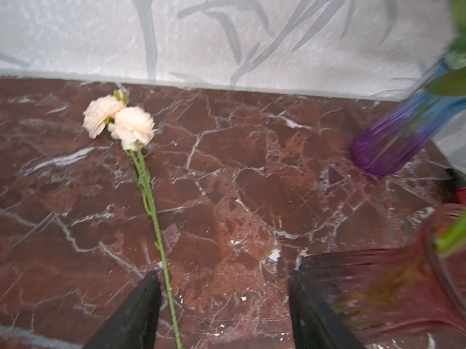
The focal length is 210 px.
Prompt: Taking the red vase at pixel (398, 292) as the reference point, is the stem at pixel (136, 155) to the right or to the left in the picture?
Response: Left.

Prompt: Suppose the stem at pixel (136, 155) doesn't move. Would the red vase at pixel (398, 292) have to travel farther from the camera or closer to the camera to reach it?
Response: Farther.

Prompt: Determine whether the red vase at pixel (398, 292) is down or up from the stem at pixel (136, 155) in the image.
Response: Down.

